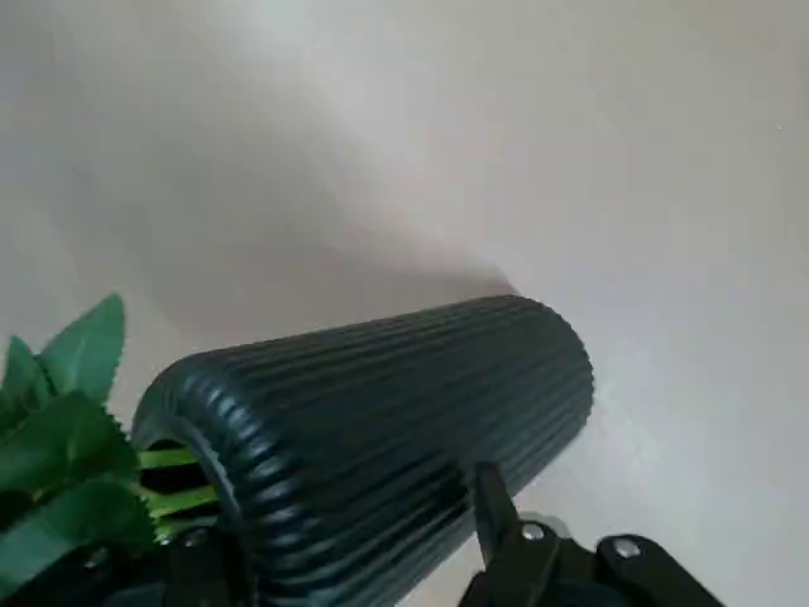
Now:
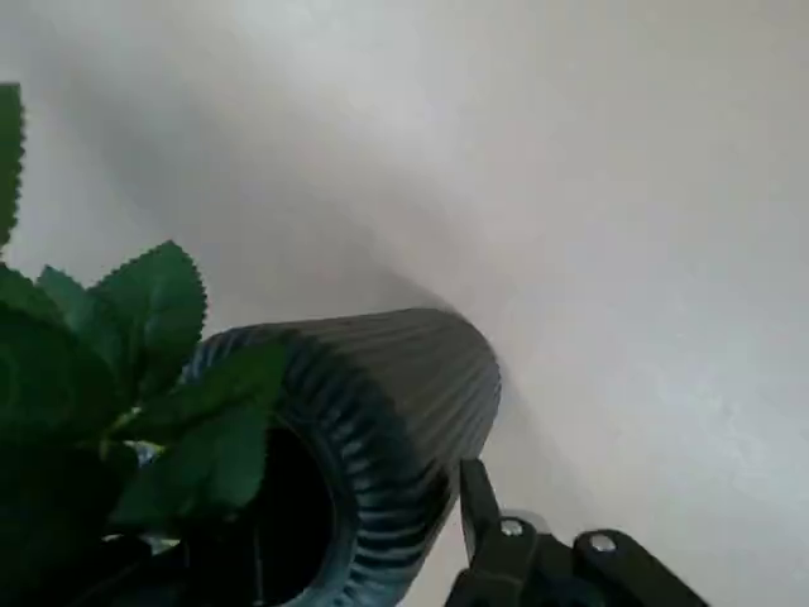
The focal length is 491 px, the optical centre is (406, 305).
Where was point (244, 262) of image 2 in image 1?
[180, 223]
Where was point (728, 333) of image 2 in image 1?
[640, 344]
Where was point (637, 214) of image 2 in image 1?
[576, 226]
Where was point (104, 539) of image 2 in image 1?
on the gripper
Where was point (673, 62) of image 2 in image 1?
[624, 90]
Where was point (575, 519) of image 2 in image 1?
hidden
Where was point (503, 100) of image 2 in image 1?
[467, 98]
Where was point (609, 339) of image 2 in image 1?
hidden
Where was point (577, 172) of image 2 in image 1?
[527, 179]
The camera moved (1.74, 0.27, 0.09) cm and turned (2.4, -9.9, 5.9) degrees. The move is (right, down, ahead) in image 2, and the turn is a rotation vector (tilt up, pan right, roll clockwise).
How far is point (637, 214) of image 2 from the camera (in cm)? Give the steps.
Match in image 1: (576, 226)
Lens distortion: small
Without the rotation = (576, 226) rotated by (-2.4, 9.9, -5.9) degrees = (667, 219)
Parallax in x = 667 - 637 = 30 px
Pixels from centre = 667 - 406 = 261 px
Depth = (focal length · move right - pixels from centre · move ahead) / parallax = (491 · 1.74 - 261 · 0.09) / 30 = (854.34 - 23.49) / 30 = 830.85 / 30 = 27.7 cm
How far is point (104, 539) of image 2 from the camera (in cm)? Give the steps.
Match in image 1: it moves with the camera, so can't triangulate
Estimated depth ≈ 10.3 cm
